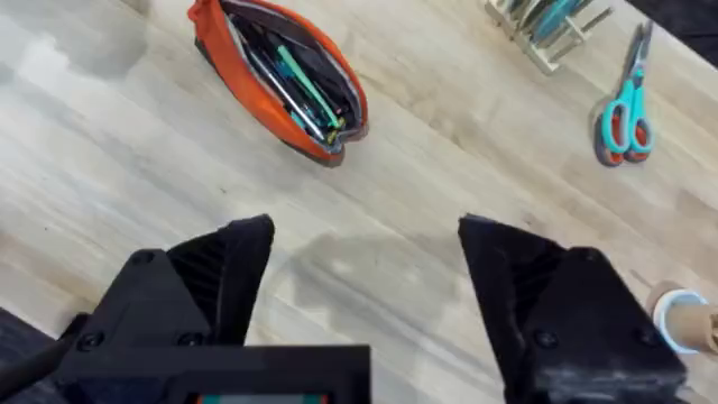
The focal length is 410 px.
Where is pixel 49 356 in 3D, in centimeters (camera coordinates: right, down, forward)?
(-29.6, 15.1, 38.6)

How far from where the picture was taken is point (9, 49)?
1.549 ft

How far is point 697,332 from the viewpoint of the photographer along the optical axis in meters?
0.492

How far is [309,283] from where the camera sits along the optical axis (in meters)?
0.495

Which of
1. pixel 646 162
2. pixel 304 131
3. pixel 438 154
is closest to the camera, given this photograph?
pixel 304 131

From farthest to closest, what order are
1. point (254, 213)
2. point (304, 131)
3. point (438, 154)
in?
1. point (438, 154)
2. point (254, 213)
3. point (304, 131)

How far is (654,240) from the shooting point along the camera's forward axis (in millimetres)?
554

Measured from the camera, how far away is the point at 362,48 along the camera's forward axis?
0.524 meters

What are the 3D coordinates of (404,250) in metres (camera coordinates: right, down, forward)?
(0.051, 0.068, 0.512)

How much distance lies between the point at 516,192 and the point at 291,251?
0.299 m

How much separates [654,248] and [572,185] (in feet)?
0.471

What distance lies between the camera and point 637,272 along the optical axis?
1.799ft

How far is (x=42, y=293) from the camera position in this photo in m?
0.458

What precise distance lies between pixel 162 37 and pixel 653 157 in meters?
0.660

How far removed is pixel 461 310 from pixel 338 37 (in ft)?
1.242

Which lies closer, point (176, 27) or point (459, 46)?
point (176, 27)

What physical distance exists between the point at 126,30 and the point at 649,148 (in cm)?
67.2

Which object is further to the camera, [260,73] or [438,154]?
[438,154]

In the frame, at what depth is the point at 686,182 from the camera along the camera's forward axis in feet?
1.859

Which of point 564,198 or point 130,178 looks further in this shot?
point 564,198

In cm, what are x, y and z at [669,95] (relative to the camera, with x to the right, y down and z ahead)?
(42.7, -14.1, 57.3)

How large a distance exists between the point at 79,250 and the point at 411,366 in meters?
0.411

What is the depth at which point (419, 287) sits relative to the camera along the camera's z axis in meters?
0.511
